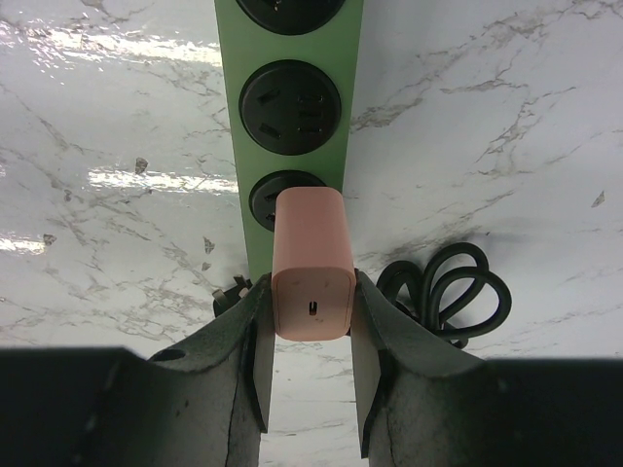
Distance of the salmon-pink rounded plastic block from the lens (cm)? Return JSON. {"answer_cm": 12.3}
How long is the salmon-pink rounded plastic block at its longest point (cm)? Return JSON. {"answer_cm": 5.8}
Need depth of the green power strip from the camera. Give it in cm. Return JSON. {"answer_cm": 12.2}
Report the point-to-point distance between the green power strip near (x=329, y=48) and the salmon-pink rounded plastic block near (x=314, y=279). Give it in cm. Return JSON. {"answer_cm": 7.5}
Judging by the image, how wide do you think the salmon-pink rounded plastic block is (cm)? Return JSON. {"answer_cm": 2.6}
